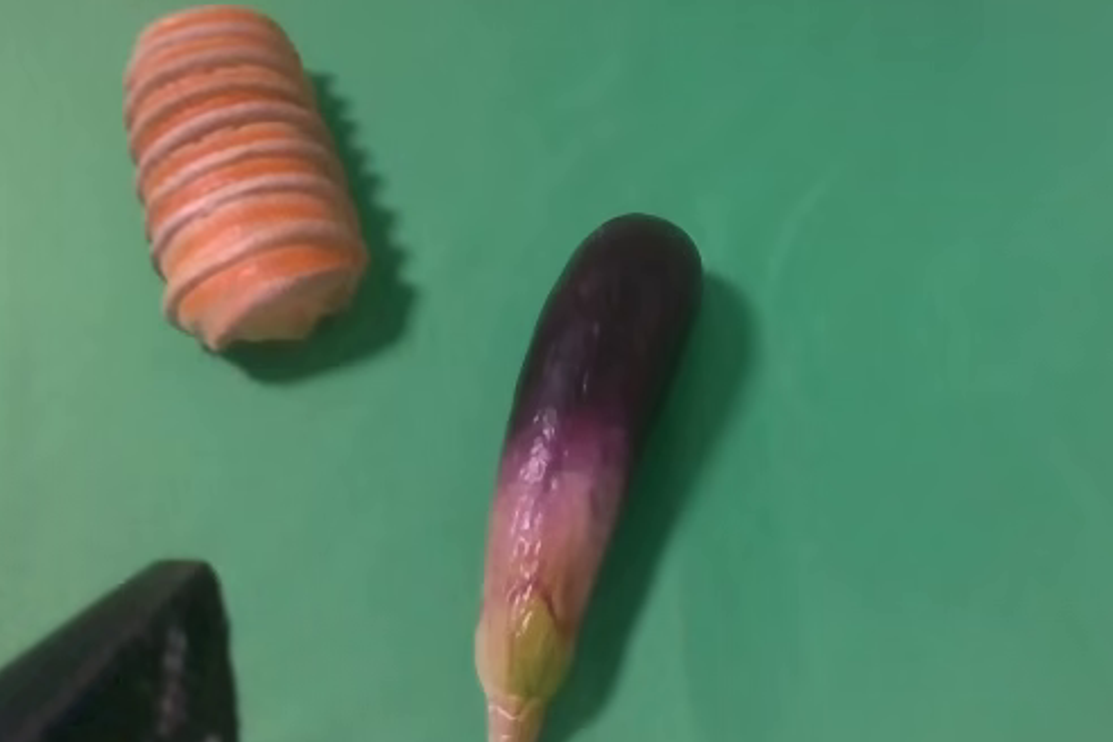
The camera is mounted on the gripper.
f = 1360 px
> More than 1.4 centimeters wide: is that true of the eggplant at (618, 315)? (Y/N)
Y
